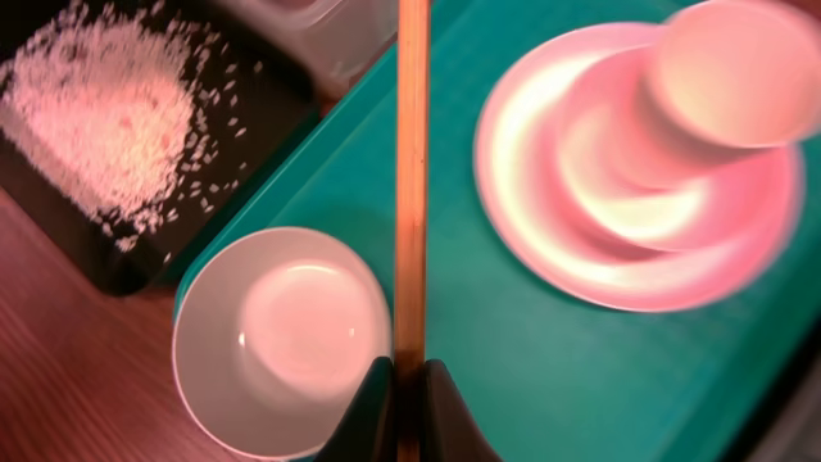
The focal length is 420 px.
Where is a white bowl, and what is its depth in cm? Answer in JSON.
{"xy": [284, 327], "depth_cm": 26.5}
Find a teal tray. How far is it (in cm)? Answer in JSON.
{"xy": [597, 384], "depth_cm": 24.3}
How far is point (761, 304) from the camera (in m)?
0.244
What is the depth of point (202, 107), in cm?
31.0
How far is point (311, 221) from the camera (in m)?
0.282
